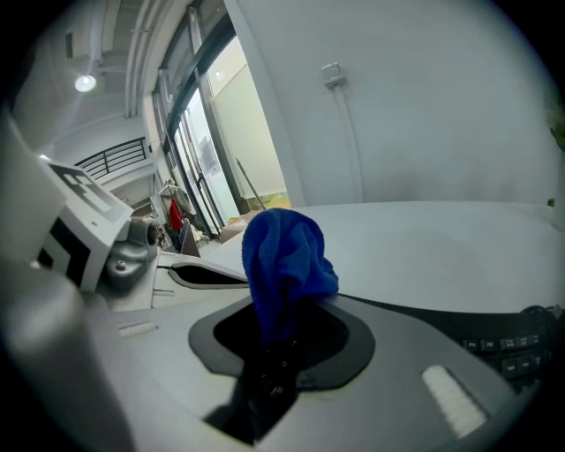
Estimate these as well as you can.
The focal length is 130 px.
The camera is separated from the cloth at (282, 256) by 0.086 meters.
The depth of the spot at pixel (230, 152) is 1.316 meters.
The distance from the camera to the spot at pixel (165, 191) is 2.103 meters.
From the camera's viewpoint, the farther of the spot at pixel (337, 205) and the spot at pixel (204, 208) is the spot at pixel (204, 208).
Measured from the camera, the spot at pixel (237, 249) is 0.358 meters away.
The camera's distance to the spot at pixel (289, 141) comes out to 0.579 meters.
